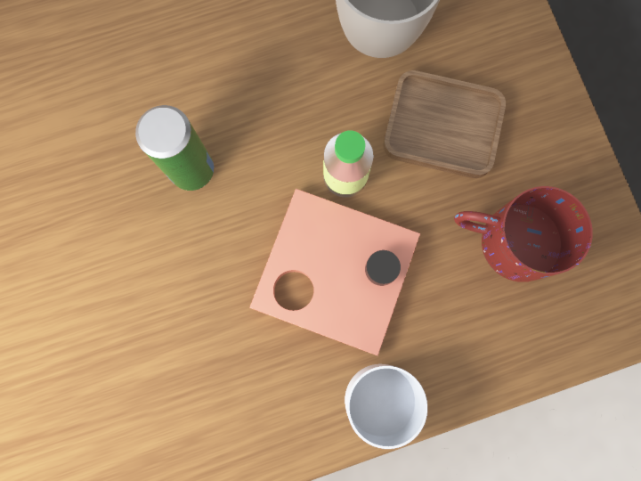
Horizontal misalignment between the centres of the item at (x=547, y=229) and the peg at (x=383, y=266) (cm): 17 cm
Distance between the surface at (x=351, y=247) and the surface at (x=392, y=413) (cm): 19 cm
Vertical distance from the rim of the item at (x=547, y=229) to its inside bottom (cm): 8 cm
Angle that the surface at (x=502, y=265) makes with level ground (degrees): 90 deg
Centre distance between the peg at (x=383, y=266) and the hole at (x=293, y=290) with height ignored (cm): 10 cm
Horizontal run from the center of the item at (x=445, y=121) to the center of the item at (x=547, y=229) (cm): 16 cm
